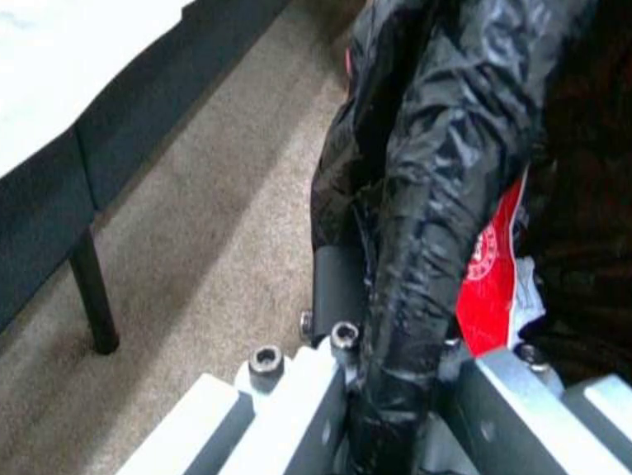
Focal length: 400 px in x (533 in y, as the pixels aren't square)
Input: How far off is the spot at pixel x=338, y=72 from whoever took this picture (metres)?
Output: The camera is 0.929 metres from the spot at pixel x=338, y=72.
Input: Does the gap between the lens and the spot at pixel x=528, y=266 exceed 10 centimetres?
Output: Yes.
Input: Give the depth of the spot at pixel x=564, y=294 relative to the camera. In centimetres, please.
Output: Close to 26.9 centimetres.
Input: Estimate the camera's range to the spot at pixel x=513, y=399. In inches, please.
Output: Its depth is about 2.9 inches.
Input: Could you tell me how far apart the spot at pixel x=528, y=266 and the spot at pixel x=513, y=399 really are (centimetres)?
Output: About 25.4 centimetres.
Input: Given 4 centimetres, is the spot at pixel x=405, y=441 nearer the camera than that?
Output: No.
